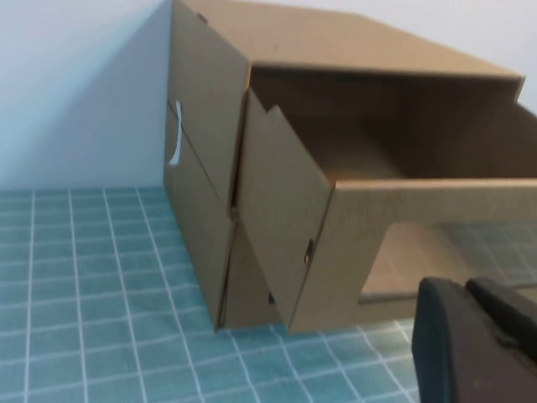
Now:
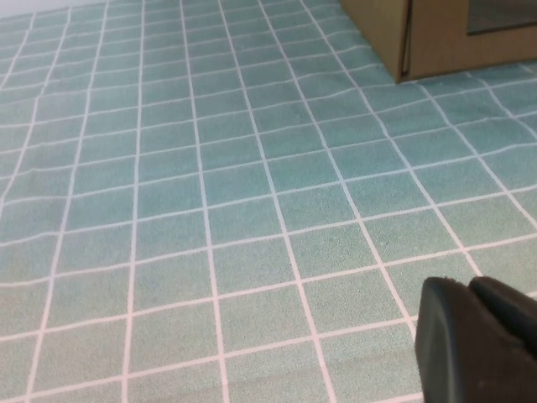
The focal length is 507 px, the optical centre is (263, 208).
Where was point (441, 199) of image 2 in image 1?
out of view
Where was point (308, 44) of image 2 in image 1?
[147, 275]
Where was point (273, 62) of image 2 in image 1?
[112, 294]
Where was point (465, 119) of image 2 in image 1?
[262, 378]
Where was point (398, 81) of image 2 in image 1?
[216, 330]
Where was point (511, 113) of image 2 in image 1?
[297, 374]
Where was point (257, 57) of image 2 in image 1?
[98, 286]
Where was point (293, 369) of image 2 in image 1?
out of view
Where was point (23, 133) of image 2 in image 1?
out of view
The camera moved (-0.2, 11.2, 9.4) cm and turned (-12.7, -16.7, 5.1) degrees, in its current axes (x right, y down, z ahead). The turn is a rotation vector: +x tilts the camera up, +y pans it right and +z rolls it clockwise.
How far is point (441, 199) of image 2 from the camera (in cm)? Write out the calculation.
Same point in image 1: out of view, so can't triangulate
Depth ≈ 32.2 cm
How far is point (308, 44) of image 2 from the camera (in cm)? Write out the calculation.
Same point in image 1: (147, 275)
Lens distortion: small
Corrected for the turn = (147, 275) rotated by (12.7, 16.7, -5.1) degrees = (299, 164)
Disparity in y = 164 - 44 = 120 px
Pixels from centre = 164 - 208 = -44 px
Depth = (focal length * move down - pixels from centre * move ahead) / disparity = (507 * 11.2 - (-44) * 9.4) / 120 = (5678.4 - (-413.6)) / 120 = 6092 / 120 = 50.8 cm
